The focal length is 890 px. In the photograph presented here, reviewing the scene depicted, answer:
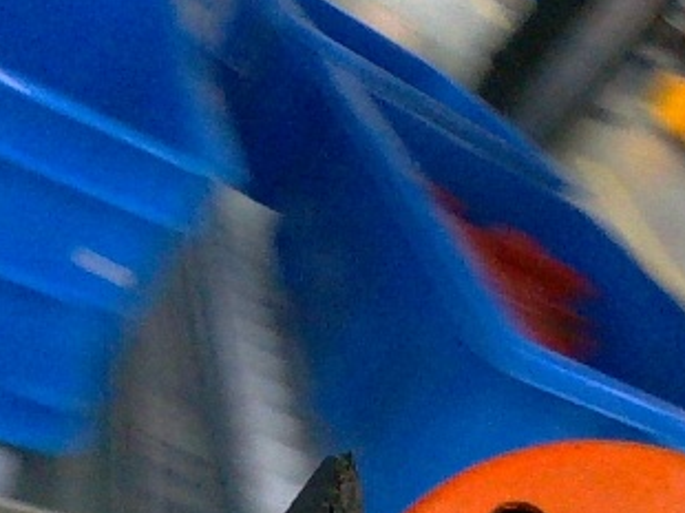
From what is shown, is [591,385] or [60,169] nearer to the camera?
[60,169]

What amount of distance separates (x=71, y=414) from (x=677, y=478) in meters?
0.37

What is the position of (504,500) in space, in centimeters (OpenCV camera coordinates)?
(1.3, 1.9, 6.7)

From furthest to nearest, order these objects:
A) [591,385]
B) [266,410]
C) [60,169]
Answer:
[266,410] → [591,385] → [60,169]

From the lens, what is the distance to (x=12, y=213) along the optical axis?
329 millimetres

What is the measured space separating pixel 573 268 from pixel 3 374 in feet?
1.87

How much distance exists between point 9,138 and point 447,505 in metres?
0.27

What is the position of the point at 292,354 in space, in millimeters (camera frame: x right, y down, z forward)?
(-34, 69, 615)

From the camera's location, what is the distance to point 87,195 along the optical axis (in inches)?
12.86

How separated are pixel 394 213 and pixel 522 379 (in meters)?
0.15

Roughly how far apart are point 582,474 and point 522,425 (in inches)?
13.78

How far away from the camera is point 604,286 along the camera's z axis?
0.79 meters

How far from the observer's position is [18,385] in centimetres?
37.6

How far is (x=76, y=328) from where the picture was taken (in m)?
0.36

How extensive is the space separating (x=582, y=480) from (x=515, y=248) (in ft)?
2.37

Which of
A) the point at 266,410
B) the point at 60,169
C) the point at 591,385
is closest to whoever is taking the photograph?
the point at 60,169

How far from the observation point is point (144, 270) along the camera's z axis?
13.95 inches

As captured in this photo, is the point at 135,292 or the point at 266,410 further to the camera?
the point at 266,410

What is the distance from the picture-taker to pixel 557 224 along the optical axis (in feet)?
2.70

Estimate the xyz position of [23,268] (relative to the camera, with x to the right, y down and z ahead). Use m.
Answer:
(-0.119, 0.005, 0.343)

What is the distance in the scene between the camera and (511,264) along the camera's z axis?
0.77m

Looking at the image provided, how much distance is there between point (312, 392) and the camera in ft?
1.90
